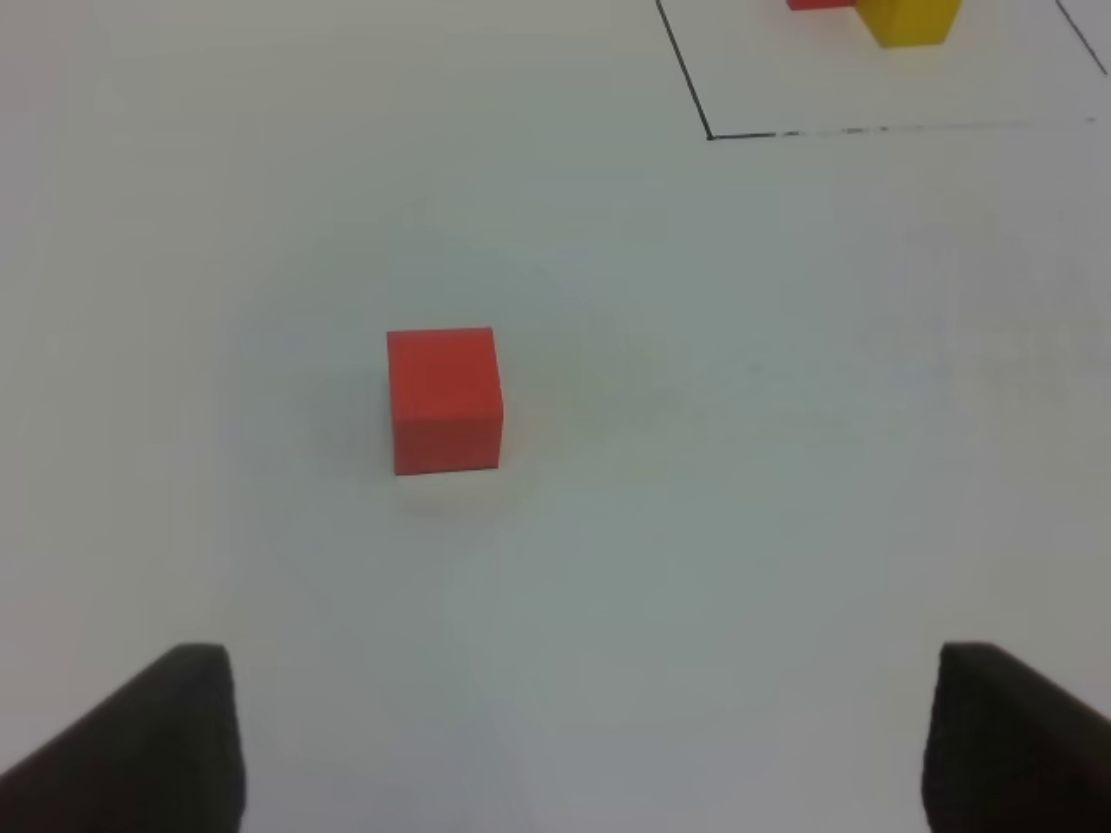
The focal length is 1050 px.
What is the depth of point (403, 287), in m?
0.440
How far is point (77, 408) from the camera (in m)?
0.395
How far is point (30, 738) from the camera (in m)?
0.323
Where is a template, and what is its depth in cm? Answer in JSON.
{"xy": [799, 87], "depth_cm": 53.5}
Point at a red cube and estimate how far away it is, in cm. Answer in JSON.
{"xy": [445, 400], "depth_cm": 35.4}
